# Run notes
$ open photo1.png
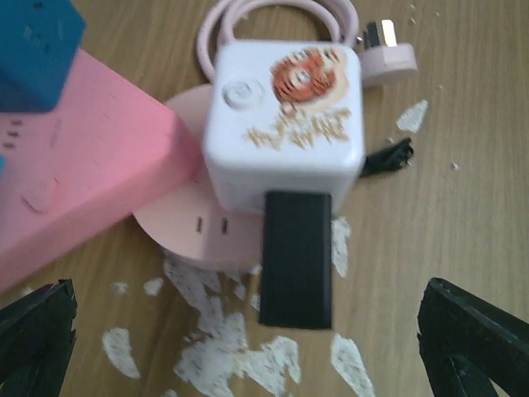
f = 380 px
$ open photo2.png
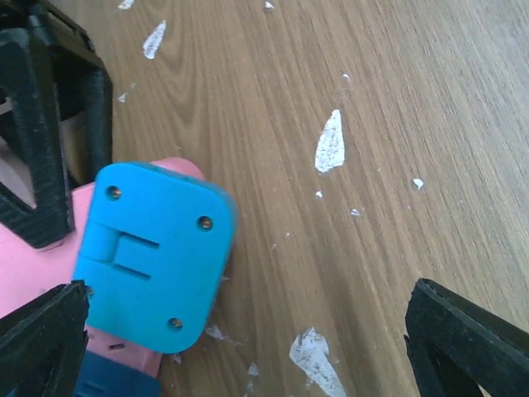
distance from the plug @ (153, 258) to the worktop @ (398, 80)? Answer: Just about 126 mm.
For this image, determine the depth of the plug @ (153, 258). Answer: Around 136 mm.
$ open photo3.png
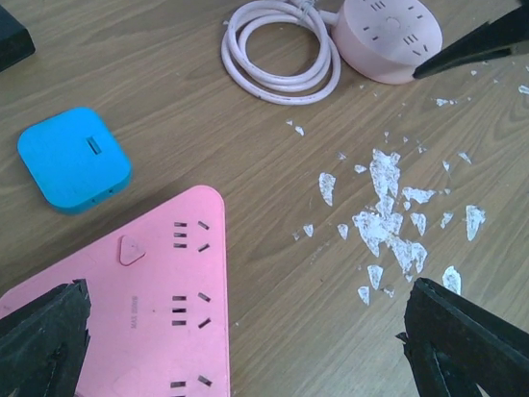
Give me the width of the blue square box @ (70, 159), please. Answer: I'd put it at 57 mm.
